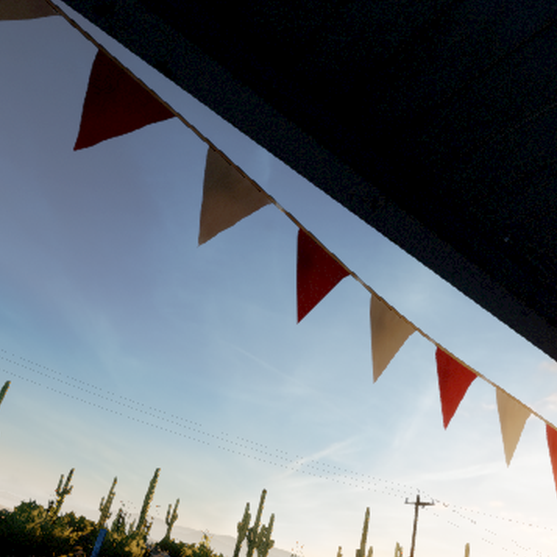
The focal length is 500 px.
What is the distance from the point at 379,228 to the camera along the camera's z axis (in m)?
2.92

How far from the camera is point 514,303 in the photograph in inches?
127

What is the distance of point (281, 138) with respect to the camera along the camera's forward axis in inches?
99.7

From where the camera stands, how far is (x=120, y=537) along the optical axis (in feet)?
62.2

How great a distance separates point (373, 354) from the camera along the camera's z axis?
2310 millimetres

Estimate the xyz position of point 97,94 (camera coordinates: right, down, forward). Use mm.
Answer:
(-642, -632, 1843)

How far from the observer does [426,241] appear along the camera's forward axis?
2.92m

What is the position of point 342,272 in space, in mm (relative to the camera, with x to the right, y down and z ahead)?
(291, -10, 2326)

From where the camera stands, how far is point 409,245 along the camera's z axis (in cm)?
298

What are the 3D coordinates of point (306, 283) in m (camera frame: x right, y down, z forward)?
(0.12, 0.04, 2.16)

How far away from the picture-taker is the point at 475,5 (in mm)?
2150

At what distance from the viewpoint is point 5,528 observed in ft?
53.9
